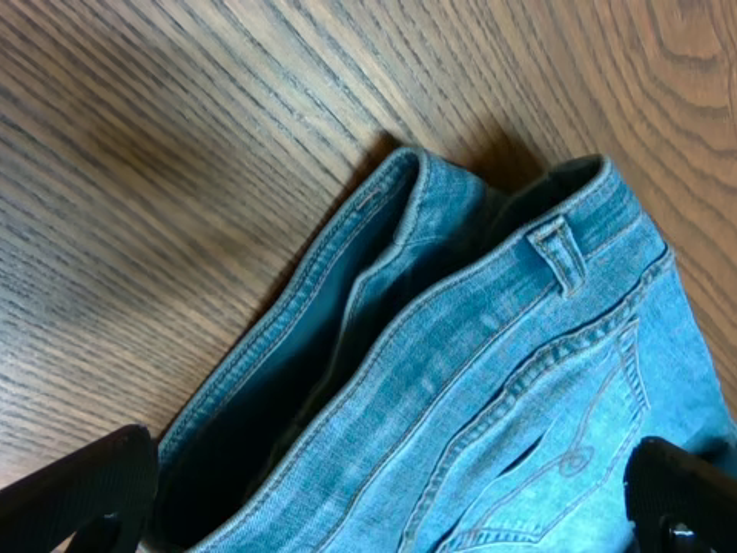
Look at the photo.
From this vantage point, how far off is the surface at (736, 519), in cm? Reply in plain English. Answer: From the lens, the surface at (736, 519) is about 6.3 centimetres away.
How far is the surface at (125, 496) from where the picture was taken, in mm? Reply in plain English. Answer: The z-distance from the camera to the surface at (125, 496) is 87 millimetres.
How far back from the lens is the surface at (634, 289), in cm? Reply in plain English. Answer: From the lens, the surface at (634, 289) is about 20.0 centimetres away.
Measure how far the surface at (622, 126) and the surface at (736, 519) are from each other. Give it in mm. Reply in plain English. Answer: Between the surface at (622, 126) and the surface at (736, 519), the distance is 179 millimetres.
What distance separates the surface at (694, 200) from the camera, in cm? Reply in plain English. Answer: From the lens, the surface at (694, 200) is about 24.7 centimetres away.
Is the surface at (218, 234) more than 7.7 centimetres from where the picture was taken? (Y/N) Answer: Y
